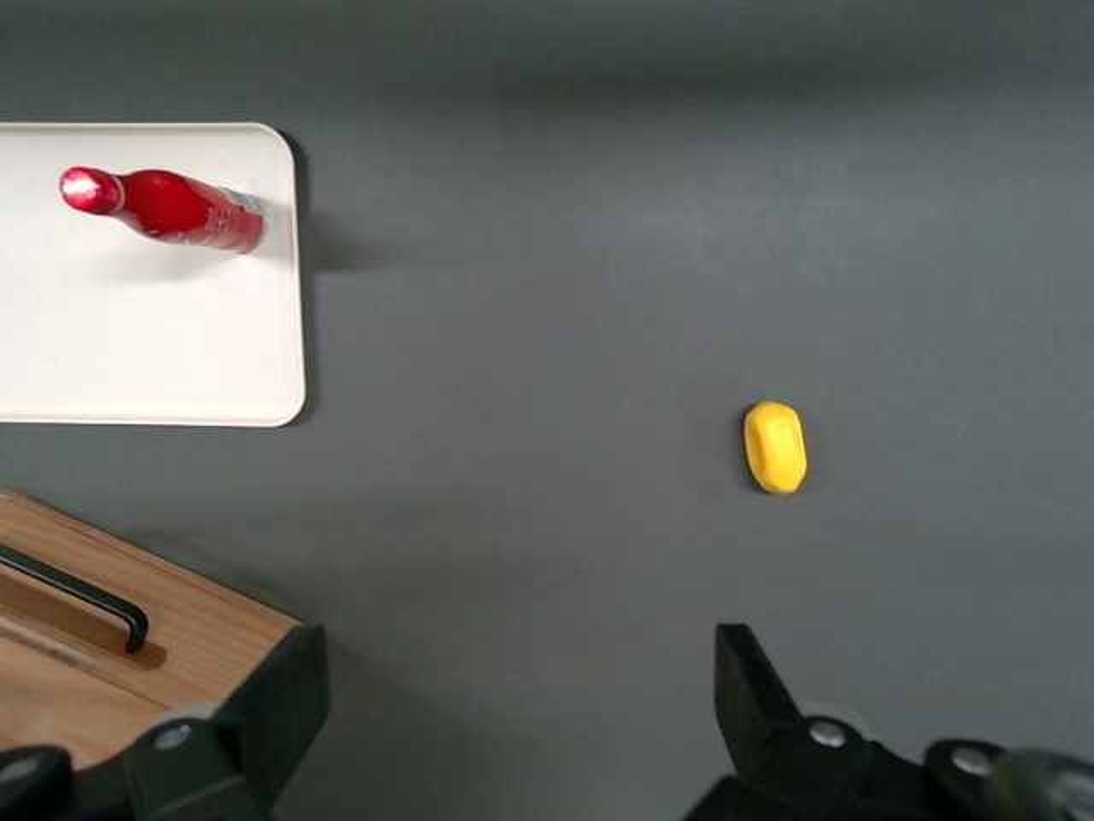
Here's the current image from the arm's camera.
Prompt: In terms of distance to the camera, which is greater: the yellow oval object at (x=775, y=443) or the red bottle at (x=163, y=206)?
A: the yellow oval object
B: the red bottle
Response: A

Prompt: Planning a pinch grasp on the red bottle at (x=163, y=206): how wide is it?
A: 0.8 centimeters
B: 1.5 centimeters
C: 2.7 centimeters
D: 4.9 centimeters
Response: D

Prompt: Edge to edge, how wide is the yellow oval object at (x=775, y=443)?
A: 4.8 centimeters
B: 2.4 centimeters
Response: A

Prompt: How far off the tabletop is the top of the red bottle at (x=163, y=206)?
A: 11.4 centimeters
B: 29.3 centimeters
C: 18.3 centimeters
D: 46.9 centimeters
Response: C

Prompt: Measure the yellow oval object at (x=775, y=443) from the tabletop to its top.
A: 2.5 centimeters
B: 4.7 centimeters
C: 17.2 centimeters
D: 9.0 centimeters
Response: B

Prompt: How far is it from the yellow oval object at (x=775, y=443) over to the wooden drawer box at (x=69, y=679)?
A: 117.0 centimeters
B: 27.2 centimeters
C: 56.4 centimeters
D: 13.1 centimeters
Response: C

